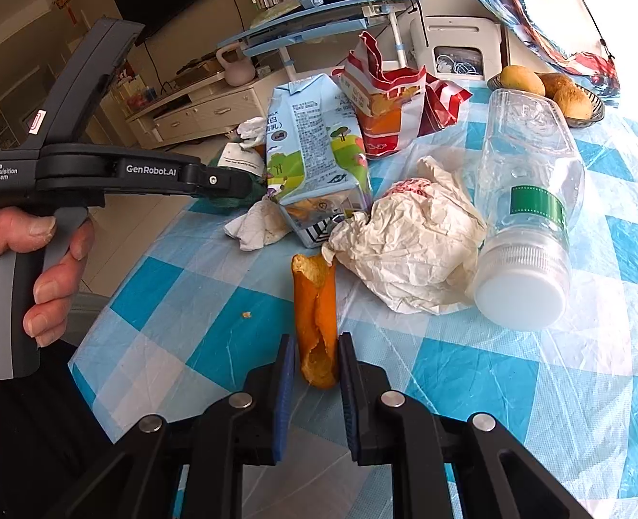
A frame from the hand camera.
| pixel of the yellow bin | yellow bin not visible |
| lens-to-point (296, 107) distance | 18.7 centimetres |
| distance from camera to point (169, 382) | 13.6 centimetres |
